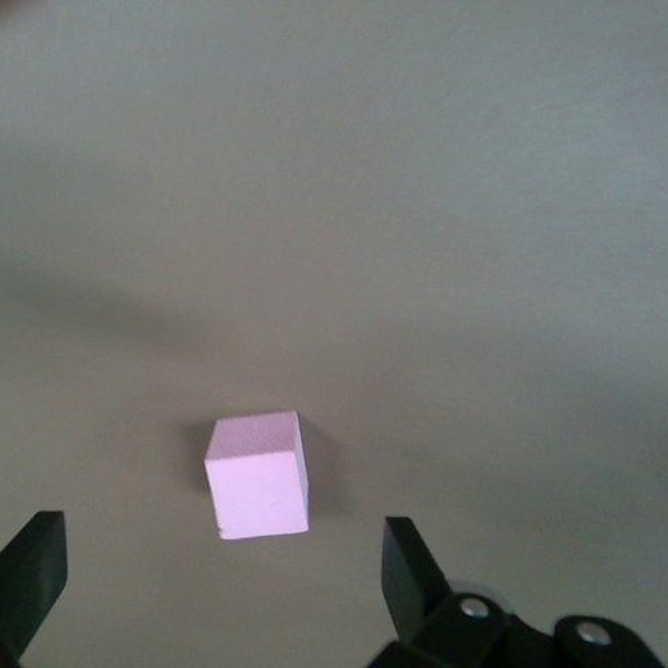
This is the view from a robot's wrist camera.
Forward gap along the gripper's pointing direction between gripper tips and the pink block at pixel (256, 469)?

17.5 cm.

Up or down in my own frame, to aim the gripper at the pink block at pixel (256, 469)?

Down.

